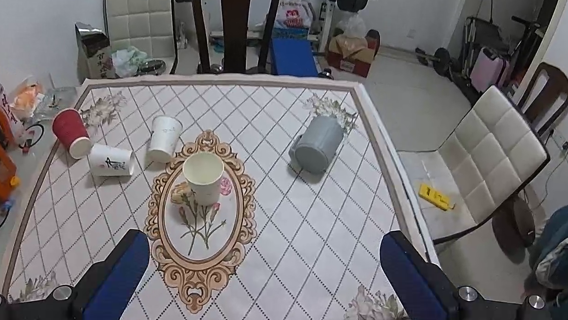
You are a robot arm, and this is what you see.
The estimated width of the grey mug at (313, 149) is 0.080 m.
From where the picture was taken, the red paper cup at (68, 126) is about 0.556 m away.
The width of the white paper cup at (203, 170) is 0.067 m.
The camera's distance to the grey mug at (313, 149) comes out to 0.568 m.
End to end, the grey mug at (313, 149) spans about 0.133 m.
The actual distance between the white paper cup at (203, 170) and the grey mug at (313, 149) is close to 0.223 m.
